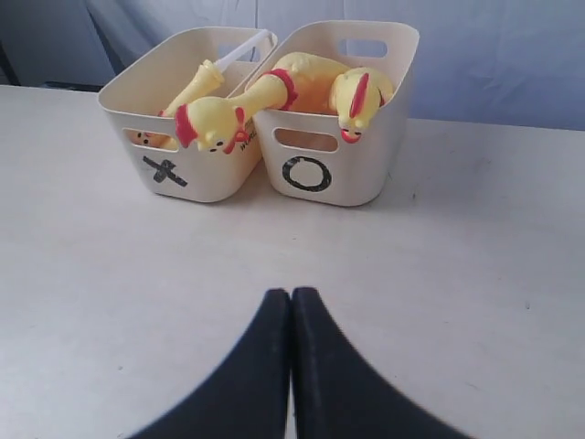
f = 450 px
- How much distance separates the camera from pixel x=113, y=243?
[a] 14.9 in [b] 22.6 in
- [b]
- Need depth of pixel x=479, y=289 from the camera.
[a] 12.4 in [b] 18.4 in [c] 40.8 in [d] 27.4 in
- [b]
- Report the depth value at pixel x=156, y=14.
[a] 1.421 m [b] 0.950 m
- [b]
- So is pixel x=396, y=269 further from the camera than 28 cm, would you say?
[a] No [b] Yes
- [b]
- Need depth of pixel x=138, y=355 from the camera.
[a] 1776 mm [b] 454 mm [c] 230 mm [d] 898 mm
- [b]
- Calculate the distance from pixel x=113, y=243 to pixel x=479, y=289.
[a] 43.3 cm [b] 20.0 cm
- [a]
